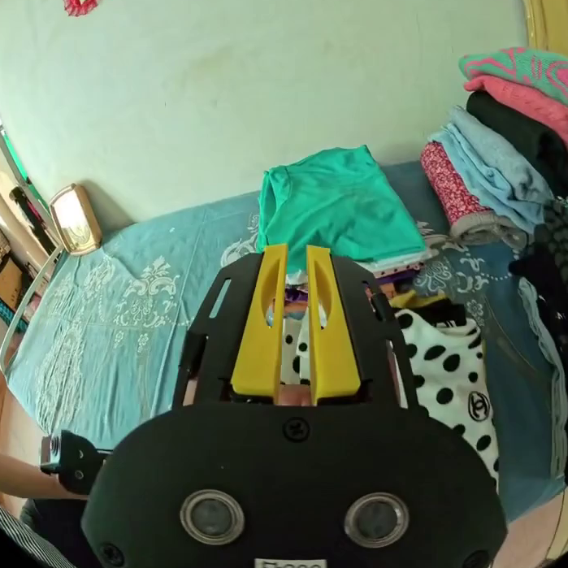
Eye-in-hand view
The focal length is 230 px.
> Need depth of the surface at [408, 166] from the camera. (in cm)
65 cm.
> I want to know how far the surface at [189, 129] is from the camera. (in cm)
64 cm.
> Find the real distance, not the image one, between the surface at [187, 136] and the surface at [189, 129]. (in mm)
27 mm.
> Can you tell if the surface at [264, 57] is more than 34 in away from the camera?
No.
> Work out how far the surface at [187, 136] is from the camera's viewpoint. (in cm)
66 cm.
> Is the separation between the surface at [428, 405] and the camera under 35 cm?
Yes.
